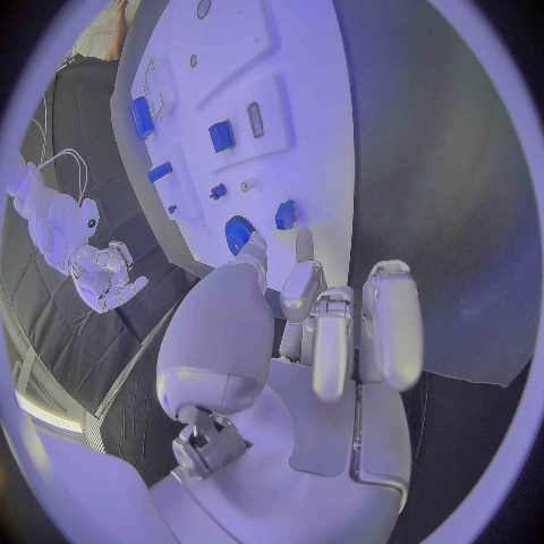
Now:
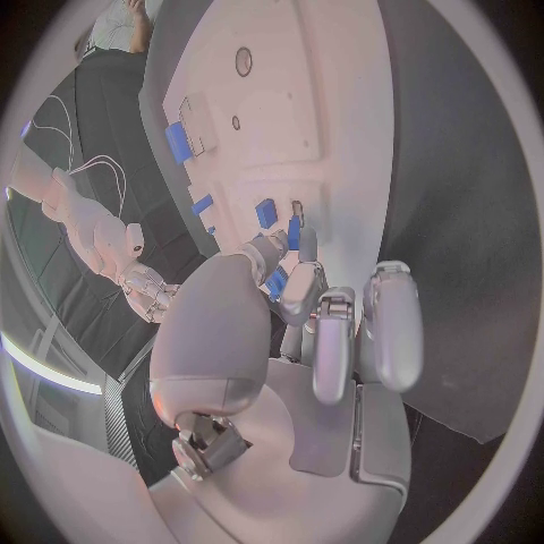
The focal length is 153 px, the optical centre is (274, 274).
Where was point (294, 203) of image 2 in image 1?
[249, 111]
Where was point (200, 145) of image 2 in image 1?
[159, 100]
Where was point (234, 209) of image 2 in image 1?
[193, 170]
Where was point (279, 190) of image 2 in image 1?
[234, 109]
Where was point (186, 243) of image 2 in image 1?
[158, 259]
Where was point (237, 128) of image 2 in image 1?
[194, 65]
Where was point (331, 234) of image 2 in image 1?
[295, 134]
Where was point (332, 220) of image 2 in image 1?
[293, 115]
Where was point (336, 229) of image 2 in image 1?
[299, 125]
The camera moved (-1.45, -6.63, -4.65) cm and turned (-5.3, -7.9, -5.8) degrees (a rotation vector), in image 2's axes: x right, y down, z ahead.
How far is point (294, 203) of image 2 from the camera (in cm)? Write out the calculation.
In image 1: (249, 111)
Lens distortion: too large to triangulate
Depth by eye: about 13.8 cm
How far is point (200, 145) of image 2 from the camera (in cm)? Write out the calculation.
In image 1: (159, 100)
Lens distortion: too large to triangulate
Depth by eye: about 16.5 cm
